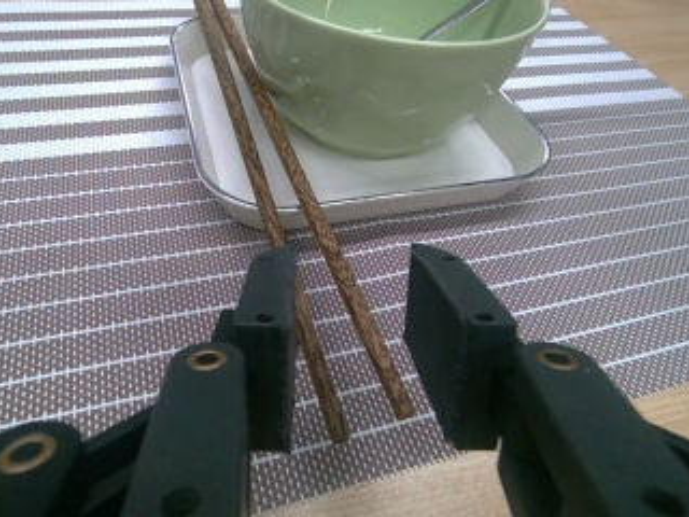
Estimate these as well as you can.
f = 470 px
### Which is closer to the camera if you compare the spot at pixel (593, 72) and the striped placemat at (9, 216)?
the striped placemat at (9, 216)

### Which is closer to the camera if you compare the white tray at (451, 171) and the spot at pixel (513, 464)?
the spot at pixel (513, 464)

### Which is closer to the camera if you compare the spot at pixel (160, 205) and the spot at pixel (192, 311)?
the spot at pixel (192, 311)

### Which is closer to the camera if you compare the spot at pixel (22, 302) and the spot at pixel (569, 274)?
the spot at pixel (22, 302)

### Measure the spot at pixel (489, 474) to the striped placemat at (9, 216), straight line. No need to be exact.
0.18 m

### Tell me how far into the scene the spot at pixel (489, 474) sits, measured from the camera. No need to be exact.
0.13 m

